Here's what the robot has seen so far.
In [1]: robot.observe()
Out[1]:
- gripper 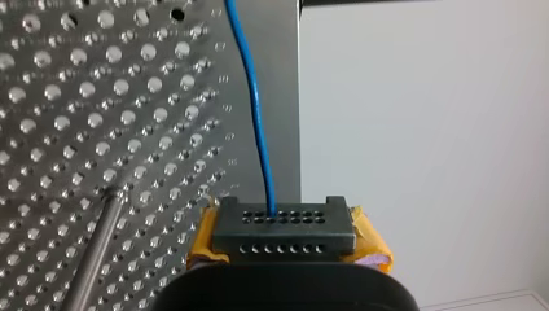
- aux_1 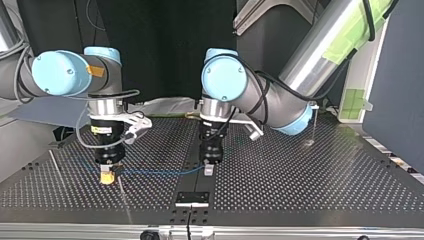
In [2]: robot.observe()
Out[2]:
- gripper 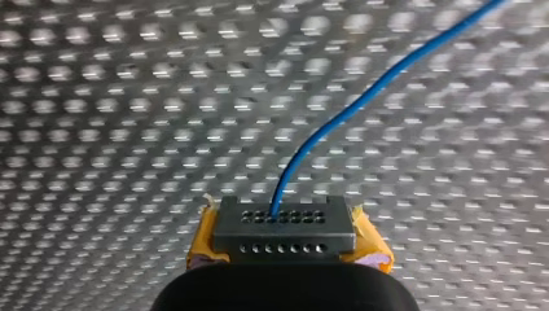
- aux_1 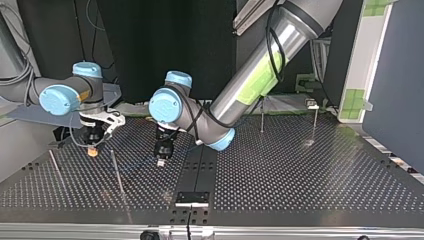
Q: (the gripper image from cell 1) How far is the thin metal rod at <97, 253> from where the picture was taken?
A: Maybe 0.218 m.
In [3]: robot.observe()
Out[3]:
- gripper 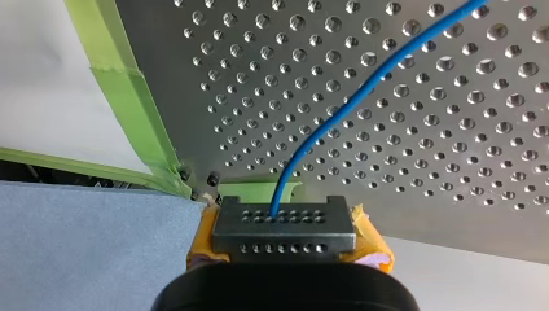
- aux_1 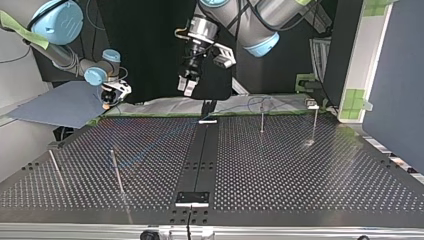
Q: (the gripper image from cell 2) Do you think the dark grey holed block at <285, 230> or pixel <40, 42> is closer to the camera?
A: Closer: the dark grey holed block at <285, 230>
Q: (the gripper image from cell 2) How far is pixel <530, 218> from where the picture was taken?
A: Somewhere near 0.241 m.
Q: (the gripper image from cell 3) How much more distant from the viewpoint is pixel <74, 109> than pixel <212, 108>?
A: 0.048 m, approximately.
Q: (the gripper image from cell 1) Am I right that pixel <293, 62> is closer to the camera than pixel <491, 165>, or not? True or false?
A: True.
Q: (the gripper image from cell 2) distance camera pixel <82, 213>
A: 0.282 m or so.
